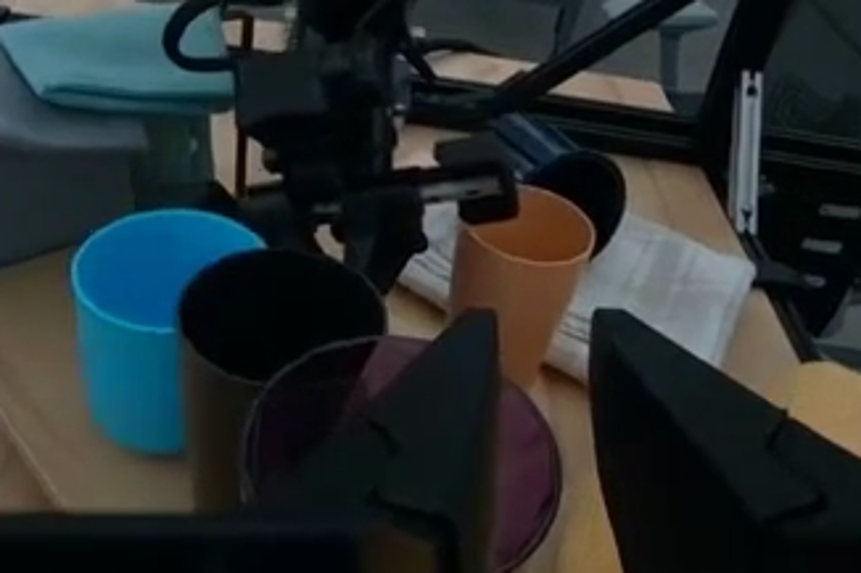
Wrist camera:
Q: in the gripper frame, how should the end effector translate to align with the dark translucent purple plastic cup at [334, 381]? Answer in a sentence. In the wrist camera view, aligning the jaws with the dark translucent purple plastic cup at [334, 381] takes a move of 57 mm to the left and 91 mm down.
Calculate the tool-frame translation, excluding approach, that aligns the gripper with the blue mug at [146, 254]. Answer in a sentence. To center the blue mug at [146, 254] on the tool axis, the gripper moves 171 mm to the left and 106 mm down.
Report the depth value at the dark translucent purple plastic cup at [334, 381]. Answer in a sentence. The range from the camera to the dark translucent purple plastic cup at [334, 381] is 275 mm.
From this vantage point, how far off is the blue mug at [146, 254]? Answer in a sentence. From where the picture was taken, the blue mug at [146, 254] is about 411 mm away.
